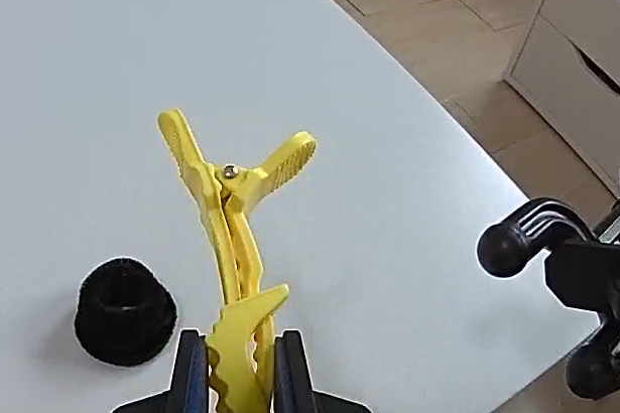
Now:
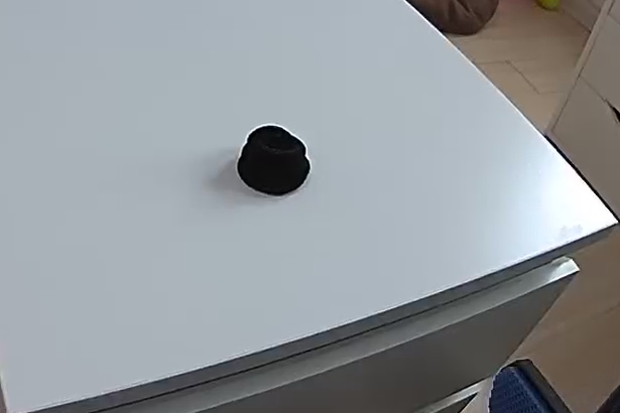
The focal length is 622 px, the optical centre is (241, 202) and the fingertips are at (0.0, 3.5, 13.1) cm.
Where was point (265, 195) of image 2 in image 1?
[112, 367]
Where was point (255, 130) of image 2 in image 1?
[95, 271]
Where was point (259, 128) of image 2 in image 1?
[101, 267]
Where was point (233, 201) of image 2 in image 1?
[70, 379]
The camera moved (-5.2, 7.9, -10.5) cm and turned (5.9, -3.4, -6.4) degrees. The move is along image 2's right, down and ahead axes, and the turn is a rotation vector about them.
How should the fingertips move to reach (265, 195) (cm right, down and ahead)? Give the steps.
In image 1: (112, 367)
Lens distortion: small
Without the rotation = (112, 367) rotated by (-5.9, 3.4, 6.4) degrees = (125, 421)
Shift in y = 421 - 195 = 226 px
Pixels from centre = 421 - 202 = 219 px
Depth = (focal length × move down - pixels from centre × move ahead) / shift = (622 × 7.9 - 219 × (-10.5)) / 226 = (4913.8 - (-2299.5)) / 226 = 7213.3 / 226 = 31.9 cm
Right of the camera = (x - centre x) × depth / focal length = (265 - 241) × 31.9 / 622 = 1.2 cm
Down from the camera = (y - centre y) × depth / focal length = (195 - 202) × 31.9 / 622 = -0.4 cm
Offset = (right, down, depth) - fingertips = (1.2, -0.4, 31.9) - (0.0, 3.5, 13.1) = (1.2, -3.9, 18.8) cm
Is that point where the fingertips would close? no
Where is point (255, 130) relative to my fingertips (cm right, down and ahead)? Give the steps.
In image 1: (95, 271)
Lens distortion: small
Without the rotation = (95, 271) rotated by (-5.9, 3.4, 6.4) degrees = (121, 321)
Shift in y = 321 - 130 = 191 px
Pixels from centre = 321 - 202 = 119 px
Depth = (focal length × move down - pixels from centre × move ahead) / shift = (622 × 7.9 - 119 × (-10.5)) / 191 = (4913.8 - (-1249.5)) / 191 = 6163.3 / 191 = 32.3 cm
Right of the camera = (x - centre x) × depth / focal length = (255 - 241) × 32.3 / 622 = 0.7 cm
Down from the camera = (y - centre y) × depth / focal length = (130 - 202) × 32.3 / 622 = -3.7 cm
Offset = (right, down, depth) - fingertips = (0.7, -3.7, 32.3) - (0.0, 3.5, 13.1) = (0.7, -7.2, 19.2) cm
Is that point where the fingertips would close? no
